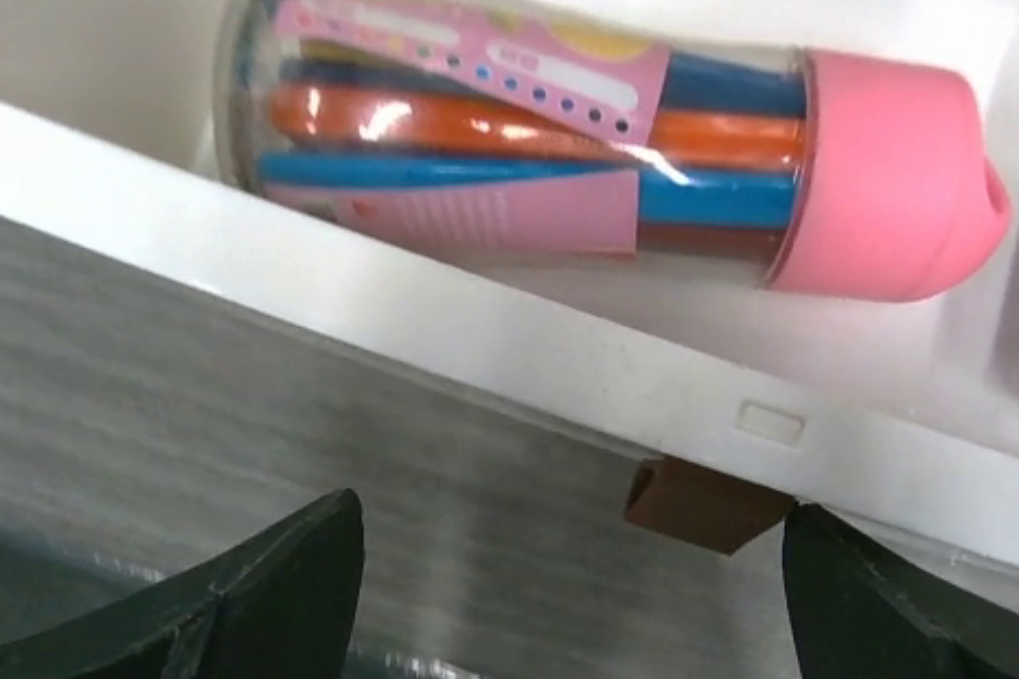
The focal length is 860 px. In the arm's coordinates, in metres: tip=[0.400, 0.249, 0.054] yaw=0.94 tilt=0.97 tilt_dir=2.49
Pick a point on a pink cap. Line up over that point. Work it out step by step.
Pink cap: at (901, 198)
Spot straight below the gripper: (569, 520)
Offset right in the image: about 0.049 m
Offset up in the image: about 0.050 m
Image right, in the arm's axes = (cos(yaw), sin(yaw)) = (cos(0.94), sin(0.94)) = (0.590, 0.808)
Image up, in the arm's axes = (-sin(yaw), cos(yaw)) = (-0.808, 0.590)
Move = offset right * image right + offset up * image up = 0.049 * (0.590, 0.808) + 0.050 * (-0.808, 0.590) = (-0.011, 0.069) m
Target = tip + move = (0.400, 0.249) + (-0.011, 0.069) = (0.389, 0.318) m
Distance to move = sqrt((-0.011)^2 + 0.069^2) = 0.070 m
Lined up before the move (within 0.02 m)? 0.070 >= 0.02, so no
